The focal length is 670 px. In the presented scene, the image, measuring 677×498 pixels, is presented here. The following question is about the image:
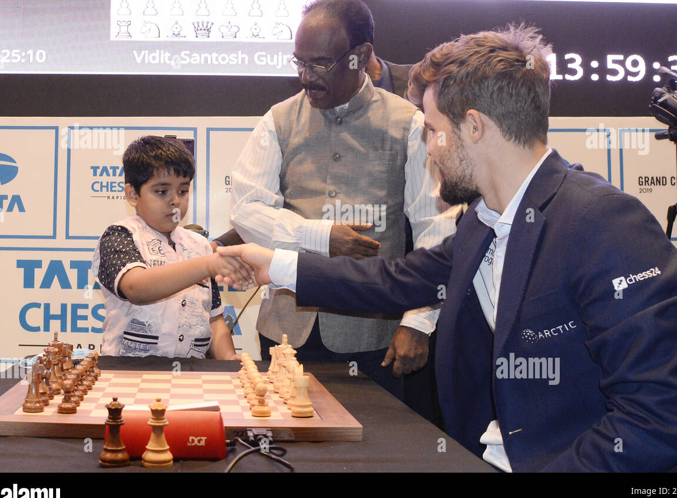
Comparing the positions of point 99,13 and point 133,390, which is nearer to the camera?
point 133,390

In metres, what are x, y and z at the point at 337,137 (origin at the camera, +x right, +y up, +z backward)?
(0.00, 0.43, -2.57)

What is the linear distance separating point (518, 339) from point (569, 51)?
3.70 m

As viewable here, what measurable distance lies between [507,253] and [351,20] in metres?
1.37

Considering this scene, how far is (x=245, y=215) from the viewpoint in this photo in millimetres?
2496

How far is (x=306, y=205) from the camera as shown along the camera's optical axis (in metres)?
2.54

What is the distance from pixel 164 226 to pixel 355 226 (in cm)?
82

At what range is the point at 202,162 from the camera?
4075mm

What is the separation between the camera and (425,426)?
148 cm

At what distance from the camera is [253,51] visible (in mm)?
4269

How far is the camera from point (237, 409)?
5.10 ft

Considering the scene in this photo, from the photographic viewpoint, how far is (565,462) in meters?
1.26

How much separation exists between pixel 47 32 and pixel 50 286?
1.64 metres

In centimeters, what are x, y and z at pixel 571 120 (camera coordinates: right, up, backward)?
(142, 79, -407)

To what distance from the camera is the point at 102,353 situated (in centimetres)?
271

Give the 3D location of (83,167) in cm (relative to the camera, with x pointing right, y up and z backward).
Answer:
(-153, 49, -406)

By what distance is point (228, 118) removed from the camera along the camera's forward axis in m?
4.04

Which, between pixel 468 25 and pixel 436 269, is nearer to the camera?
pixel 436 269

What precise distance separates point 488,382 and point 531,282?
0.39 meters

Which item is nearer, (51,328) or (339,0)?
(339,0)

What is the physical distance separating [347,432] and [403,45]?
3641 millimetres
